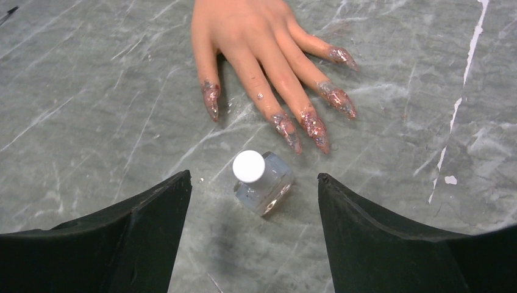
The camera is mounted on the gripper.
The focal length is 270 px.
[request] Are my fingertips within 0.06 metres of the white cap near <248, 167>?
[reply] yes
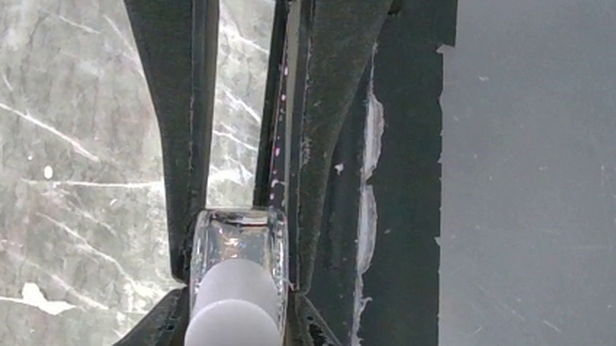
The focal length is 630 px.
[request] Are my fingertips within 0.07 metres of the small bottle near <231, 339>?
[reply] yes
